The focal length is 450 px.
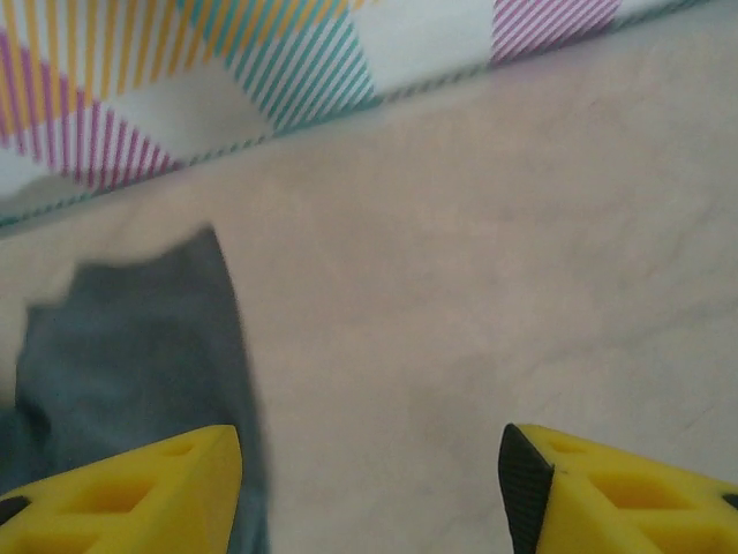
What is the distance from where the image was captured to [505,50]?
32.6 centimetres

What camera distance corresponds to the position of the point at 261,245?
1.103 feet

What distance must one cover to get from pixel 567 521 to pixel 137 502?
2.60 inches

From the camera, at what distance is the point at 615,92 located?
0.301 metres

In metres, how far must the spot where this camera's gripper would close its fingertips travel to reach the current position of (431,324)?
0.209

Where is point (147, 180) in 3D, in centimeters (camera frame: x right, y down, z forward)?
(-18.2, -8.2, 37.8)

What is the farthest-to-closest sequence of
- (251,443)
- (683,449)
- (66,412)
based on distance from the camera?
(66,412)
(251,443)
(683,449)

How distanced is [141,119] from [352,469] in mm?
281

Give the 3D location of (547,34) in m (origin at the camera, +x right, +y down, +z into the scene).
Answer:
(0.130, -0.173, 0.318)

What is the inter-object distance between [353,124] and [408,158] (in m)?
0.054

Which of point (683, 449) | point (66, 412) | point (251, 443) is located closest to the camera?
point (683, 449)

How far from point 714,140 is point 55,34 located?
1.283 feet

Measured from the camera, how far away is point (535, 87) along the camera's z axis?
1.030 feet

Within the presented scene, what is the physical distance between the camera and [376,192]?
324 mm

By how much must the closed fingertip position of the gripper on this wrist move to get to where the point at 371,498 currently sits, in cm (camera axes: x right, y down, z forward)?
(0.4, 10.3, 19.2)

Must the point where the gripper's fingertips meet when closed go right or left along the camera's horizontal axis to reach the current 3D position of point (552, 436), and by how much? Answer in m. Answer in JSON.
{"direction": "right", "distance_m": 0.033}

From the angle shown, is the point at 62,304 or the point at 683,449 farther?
the point at 62,304

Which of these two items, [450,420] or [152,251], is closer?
[450,420]

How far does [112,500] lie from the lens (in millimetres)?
72

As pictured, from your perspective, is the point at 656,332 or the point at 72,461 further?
the point at 72,461

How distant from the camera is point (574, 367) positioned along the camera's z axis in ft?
0.898

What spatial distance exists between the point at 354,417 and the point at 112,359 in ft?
0.631

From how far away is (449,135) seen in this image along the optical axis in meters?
0.321

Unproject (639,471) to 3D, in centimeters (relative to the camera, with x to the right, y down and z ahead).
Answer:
(4.3, 3.0, 7.0)

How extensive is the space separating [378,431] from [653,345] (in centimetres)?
17.4

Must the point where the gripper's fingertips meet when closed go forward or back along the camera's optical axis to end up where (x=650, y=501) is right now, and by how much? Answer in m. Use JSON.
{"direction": "back", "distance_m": 0.025}

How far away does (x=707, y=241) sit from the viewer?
271mm
